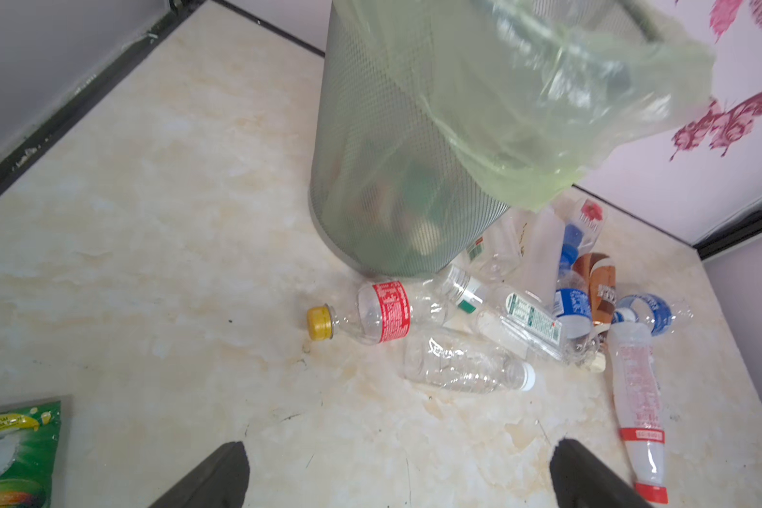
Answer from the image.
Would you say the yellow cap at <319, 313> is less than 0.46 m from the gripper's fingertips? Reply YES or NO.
YES
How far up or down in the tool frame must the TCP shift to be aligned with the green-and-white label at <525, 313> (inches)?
4.8 in down
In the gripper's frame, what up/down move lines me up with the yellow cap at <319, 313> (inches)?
3.1 in down
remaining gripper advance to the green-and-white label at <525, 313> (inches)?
10.4 in
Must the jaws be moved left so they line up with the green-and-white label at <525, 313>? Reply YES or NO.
NO
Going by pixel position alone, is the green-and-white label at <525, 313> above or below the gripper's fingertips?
above
